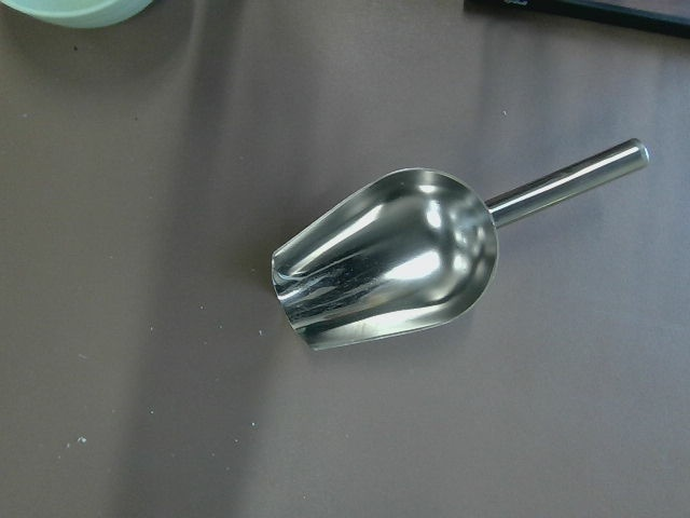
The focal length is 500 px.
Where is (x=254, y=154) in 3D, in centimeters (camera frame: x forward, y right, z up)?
(34.3, -6.3, 7.0)

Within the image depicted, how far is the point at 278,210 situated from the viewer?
0.343 meters

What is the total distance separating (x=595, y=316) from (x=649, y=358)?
47 millimetres

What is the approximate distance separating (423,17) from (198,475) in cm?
35.0

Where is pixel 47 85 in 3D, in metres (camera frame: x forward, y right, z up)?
(0.344, -0.207, 0.119)

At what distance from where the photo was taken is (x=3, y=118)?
34.4 centimetres

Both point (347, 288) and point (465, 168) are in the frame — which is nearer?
point (347, 288)

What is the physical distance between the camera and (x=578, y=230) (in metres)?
0.340

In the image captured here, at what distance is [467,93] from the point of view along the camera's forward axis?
0.341m

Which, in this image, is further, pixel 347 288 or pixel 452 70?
pixel 452 70

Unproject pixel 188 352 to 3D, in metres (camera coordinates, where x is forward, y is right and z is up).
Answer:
(0.342, -0.109, -0.065)

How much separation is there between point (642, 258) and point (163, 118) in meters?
0.342

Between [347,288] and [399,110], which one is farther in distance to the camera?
[399,110]

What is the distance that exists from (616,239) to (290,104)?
0.241m

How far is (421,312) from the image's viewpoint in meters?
0.309

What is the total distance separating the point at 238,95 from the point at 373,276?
156 millimetres

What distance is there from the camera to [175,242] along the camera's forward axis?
1.125 feet

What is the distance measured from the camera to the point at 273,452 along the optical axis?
0.341m

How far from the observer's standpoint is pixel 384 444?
0.340 m

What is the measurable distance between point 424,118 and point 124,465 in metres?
0.315

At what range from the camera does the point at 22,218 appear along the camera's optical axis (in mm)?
344
